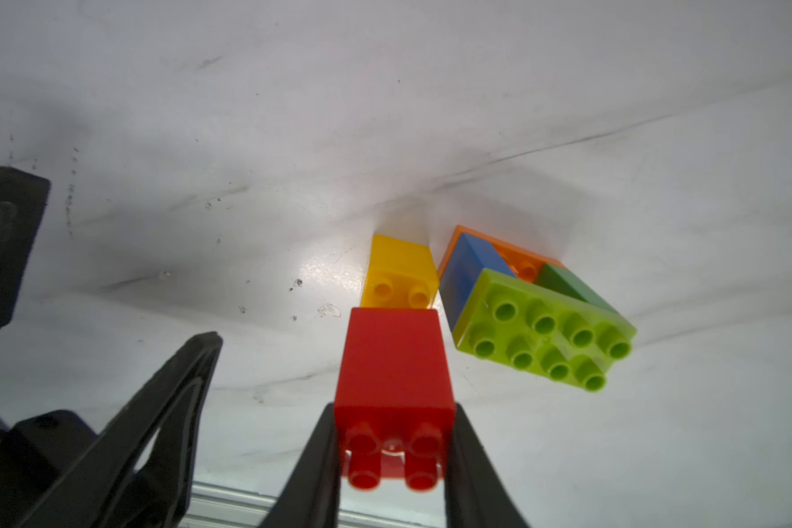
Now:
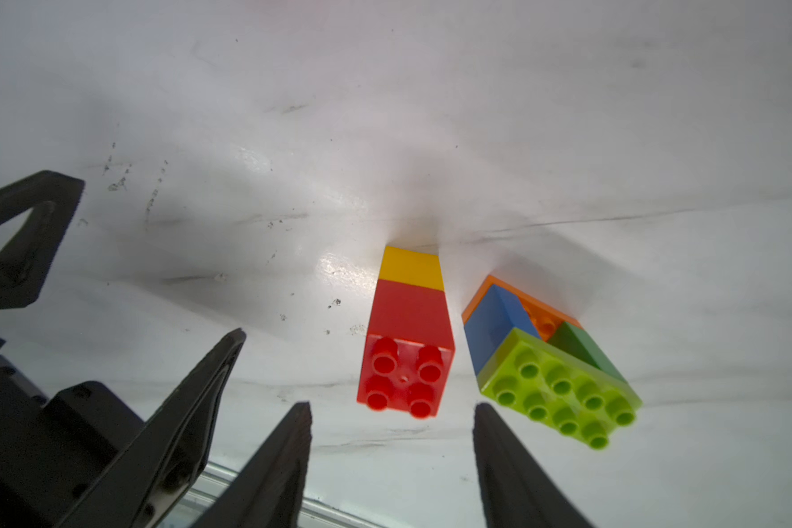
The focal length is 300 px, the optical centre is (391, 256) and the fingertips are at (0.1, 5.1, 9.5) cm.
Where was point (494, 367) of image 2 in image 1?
[468, 316]
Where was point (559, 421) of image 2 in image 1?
[548, 366]
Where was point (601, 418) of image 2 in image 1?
[593, 355]
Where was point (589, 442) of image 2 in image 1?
[584, 385]
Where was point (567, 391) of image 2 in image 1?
[551, 329]
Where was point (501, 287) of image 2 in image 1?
[471, 235]
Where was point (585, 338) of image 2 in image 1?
[569, 276]
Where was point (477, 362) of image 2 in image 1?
[452, 317]
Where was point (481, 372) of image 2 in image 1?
[456, 325]
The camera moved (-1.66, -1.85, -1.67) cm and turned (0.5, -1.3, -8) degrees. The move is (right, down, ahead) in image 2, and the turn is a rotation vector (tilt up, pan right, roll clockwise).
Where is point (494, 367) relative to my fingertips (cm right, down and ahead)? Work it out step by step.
Match in image 1: (468, 316)
Lens distortion: small, but non-square pixels can throw off triangulation
Estimated depth ≈ 13.1 cm
Right of the camera ≈ 4.5 cm
Down from the camera ≈ 4.6 cm
From the fingertips = (right, down, depth) − fingertips = (4.5, 4.6, 13.1) − (0.1, 5.1, 9.5) = (4.4, -0.5, 3.6) cm
Would the fingertips close on that exact spot? no
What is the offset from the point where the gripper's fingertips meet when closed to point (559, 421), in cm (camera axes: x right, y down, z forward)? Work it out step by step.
Match in image 1: (548, 366)
Lens distortion: small, but non-square pixels can throw off triangulation
Estimated depth ≈ 13.1 cm
Right of the camera ≈ 7.4 cm
Down from the camera ≈ 6.8 cm
From the fingertips = (right, down, depth) − fingertips = (7.4, 6.8, 13.1) − (0.1, 5.1, 9.5) = (7.3, 1.7, 3.6) cm
Would the fingertips close on that exact spot? no
